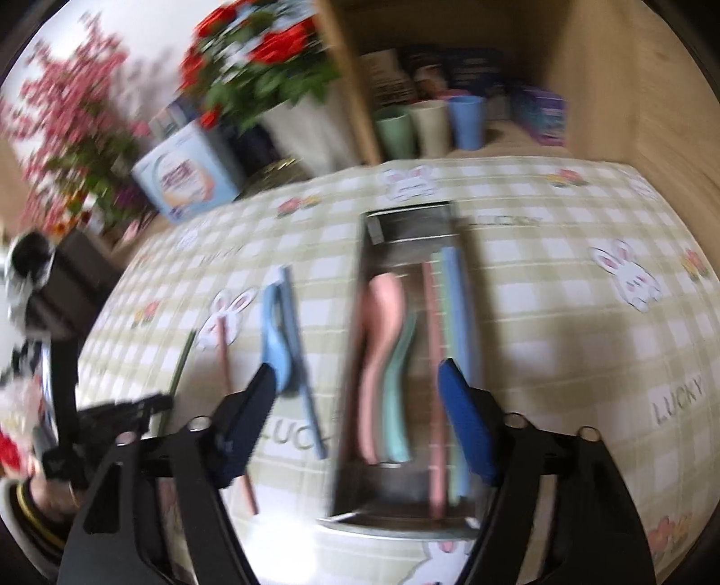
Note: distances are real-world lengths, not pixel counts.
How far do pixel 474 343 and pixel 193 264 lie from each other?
45.2 centimetres

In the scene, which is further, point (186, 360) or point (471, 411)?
point (186, 360)

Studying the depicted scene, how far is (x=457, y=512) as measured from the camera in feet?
0.430

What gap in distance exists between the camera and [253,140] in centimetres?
62.2

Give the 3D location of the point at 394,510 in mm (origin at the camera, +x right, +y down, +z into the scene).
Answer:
(27, 143, 147)

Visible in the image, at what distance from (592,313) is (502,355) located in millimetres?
104

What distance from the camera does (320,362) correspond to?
238 millimetres

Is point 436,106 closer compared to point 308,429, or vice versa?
point 308,429

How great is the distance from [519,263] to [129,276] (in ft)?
2.562

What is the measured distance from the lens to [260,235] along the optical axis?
40.8 centimetres

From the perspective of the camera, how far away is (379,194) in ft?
1.261

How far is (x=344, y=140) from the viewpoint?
1.436 ft

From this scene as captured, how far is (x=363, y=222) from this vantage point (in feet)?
0.920

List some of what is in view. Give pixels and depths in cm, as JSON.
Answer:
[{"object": "steel tray", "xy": [405, 509], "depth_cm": 14.5}]

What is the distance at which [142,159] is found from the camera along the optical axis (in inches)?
19.93

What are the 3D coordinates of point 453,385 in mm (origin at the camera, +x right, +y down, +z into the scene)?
(36, 31, 93)

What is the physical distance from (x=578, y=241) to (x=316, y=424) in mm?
327

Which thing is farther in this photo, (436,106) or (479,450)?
(436,106)
